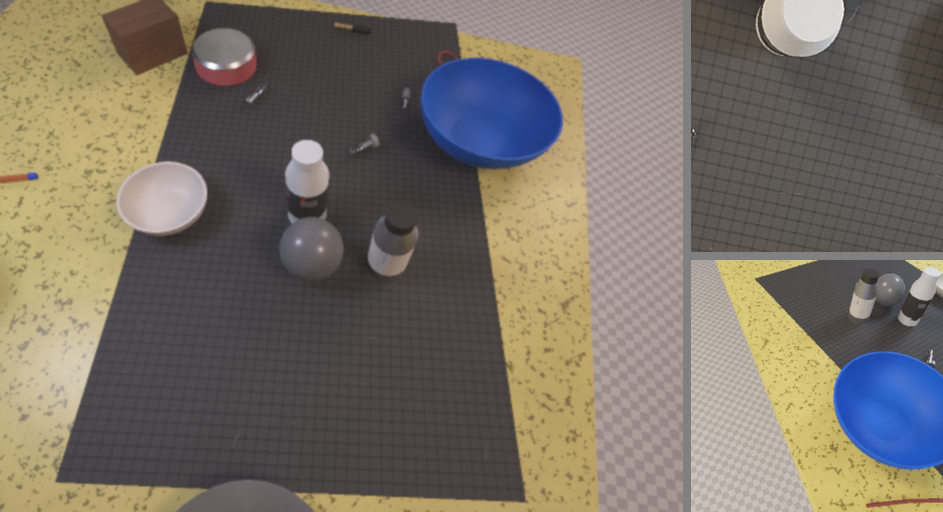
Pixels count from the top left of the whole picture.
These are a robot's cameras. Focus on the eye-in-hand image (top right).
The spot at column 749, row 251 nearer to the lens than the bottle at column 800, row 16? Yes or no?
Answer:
No
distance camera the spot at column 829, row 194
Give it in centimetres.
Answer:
About 35.0 centimetres from the camera.
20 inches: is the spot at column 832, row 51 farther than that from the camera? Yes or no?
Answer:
No
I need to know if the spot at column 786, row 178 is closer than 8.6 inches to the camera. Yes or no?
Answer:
No
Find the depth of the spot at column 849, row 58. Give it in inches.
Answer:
Maybe 13.2 inches.
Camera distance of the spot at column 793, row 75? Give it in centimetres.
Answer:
Its depth is about 32.9 centimetres.
